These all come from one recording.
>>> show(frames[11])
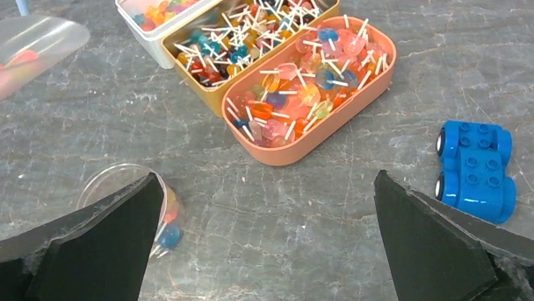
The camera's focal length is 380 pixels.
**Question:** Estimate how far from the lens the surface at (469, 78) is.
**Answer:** 40.4 centimeters

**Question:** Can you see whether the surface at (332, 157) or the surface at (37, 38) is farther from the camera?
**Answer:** the surface at (332, 157)

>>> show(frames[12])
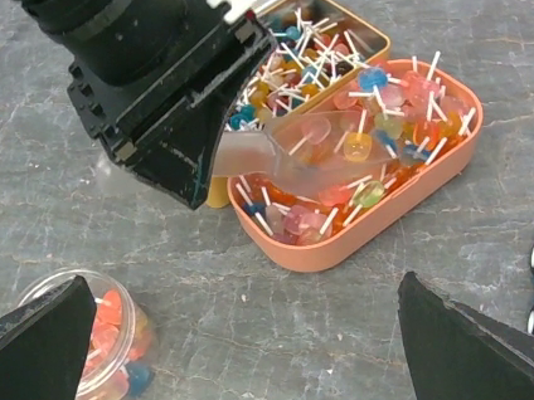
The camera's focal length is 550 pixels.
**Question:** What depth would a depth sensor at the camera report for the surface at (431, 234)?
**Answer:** 39.0 centimeters

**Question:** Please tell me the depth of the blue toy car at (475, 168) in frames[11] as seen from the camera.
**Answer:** 31.8 centimeters

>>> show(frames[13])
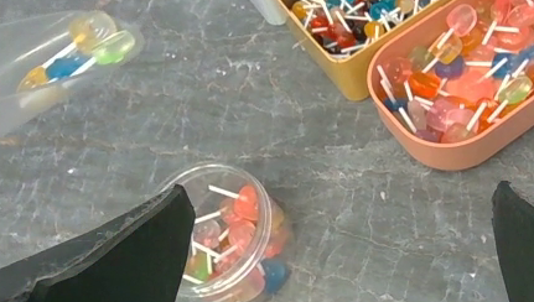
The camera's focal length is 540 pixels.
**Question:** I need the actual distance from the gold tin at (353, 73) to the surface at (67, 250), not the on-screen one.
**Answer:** 30.1 centimeters

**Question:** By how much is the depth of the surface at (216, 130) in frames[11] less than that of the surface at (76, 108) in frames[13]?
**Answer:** 8.8 centimeters

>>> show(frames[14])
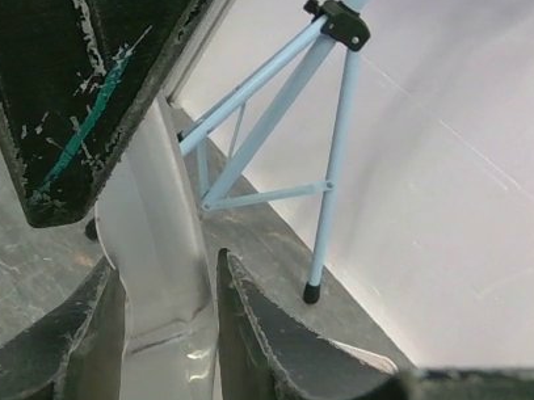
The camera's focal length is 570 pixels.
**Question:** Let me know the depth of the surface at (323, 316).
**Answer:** 70.0 centimeters

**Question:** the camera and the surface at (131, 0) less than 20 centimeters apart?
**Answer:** yep

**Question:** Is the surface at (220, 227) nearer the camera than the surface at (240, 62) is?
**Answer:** yep

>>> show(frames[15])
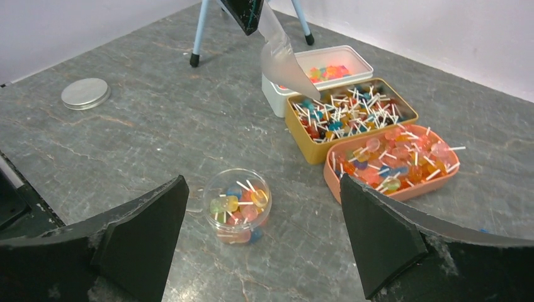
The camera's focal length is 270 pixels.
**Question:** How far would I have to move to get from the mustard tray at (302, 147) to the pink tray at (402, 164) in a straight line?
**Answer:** 15.2 centimeters

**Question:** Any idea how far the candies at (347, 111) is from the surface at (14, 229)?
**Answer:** 51.2 centimeters

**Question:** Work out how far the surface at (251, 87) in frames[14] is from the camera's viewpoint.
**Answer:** 55.3 centimeters

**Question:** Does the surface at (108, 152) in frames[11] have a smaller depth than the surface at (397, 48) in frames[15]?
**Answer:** yep

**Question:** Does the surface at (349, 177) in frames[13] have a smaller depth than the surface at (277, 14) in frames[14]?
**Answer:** yep

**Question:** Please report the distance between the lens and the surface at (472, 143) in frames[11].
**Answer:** 34.6 centimeters

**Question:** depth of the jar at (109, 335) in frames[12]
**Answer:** 34.1 centimeters

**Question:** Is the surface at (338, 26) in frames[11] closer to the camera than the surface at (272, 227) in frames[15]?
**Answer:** nope

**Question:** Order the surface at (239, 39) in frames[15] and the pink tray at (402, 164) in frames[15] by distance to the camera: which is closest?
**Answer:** the pink tray at (402, 164) in frames[15]

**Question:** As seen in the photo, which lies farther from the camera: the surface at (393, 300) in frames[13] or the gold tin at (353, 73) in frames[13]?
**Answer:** the gold tin at (353, 73) in frames[13]

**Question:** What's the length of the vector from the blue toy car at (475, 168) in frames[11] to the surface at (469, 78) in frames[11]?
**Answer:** 13.5 centimeters

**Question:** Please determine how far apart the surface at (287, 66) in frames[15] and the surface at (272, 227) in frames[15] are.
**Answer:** 20.6 centimeters

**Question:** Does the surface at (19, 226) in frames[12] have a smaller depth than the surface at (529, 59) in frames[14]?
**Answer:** yep

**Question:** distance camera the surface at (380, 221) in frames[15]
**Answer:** 9.8 centimeters

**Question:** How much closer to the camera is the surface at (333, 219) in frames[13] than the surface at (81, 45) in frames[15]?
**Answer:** 32.1 centimeters

